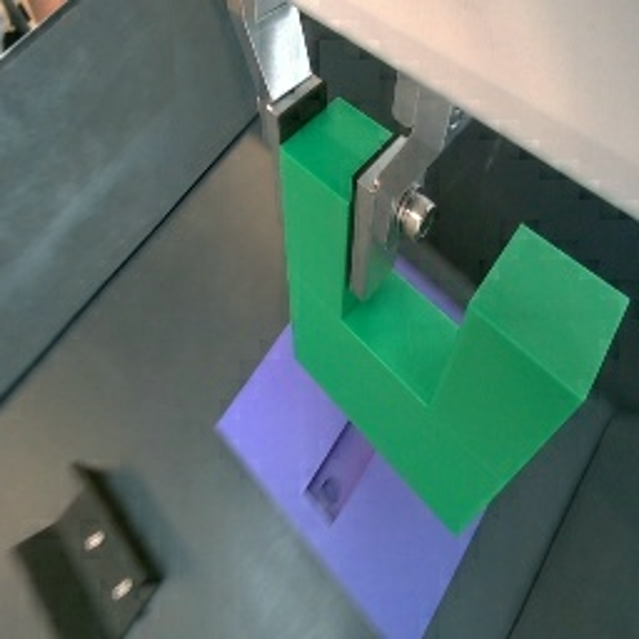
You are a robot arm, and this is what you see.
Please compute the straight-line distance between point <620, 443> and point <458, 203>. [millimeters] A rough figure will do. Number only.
246
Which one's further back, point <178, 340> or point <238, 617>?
point <178, 340>
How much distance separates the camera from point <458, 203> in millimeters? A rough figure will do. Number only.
445
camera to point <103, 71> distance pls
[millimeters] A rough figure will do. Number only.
489
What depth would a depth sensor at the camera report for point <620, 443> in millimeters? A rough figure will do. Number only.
387
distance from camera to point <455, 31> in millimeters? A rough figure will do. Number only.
66
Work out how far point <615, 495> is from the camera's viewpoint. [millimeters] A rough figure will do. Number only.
363
